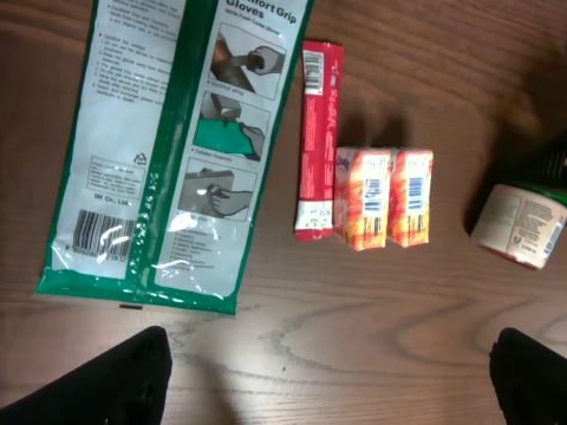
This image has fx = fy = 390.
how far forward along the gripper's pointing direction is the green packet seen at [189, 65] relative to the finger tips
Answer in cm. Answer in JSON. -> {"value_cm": 20.7}
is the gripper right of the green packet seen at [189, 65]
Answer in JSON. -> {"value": true}
